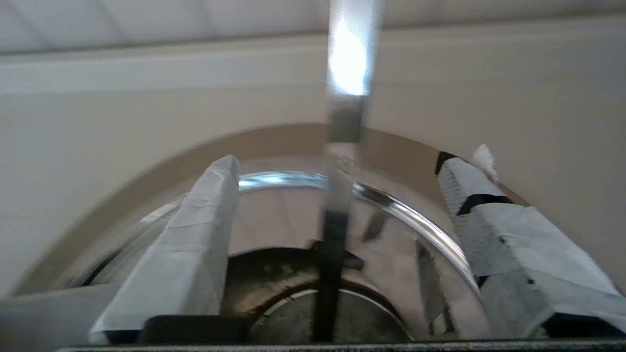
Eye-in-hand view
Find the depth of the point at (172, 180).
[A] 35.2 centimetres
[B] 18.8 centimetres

B

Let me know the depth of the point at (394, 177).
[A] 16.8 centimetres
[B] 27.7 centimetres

A

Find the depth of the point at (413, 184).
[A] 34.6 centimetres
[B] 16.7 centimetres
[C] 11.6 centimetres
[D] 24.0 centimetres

B

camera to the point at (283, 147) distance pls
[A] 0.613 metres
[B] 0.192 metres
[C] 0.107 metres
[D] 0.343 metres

B

